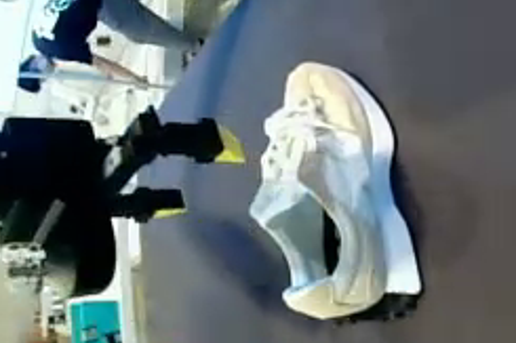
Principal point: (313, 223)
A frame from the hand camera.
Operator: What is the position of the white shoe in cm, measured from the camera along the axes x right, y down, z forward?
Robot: (1.8, -8.3, 40.7)
